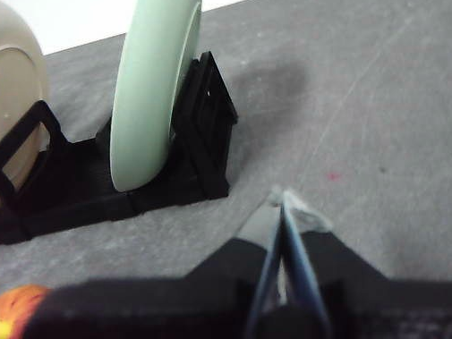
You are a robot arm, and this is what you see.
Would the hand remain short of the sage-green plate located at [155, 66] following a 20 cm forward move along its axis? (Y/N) N.
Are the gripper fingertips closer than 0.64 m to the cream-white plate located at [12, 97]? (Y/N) Y.
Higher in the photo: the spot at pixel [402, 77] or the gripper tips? The spot at pixel [402, 77].
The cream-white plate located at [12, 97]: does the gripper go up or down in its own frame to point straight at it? Down.
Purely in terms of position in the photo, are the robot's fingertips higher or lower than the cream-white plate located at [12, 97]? Lower.
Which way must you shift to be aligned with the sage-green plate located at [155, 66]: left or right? left
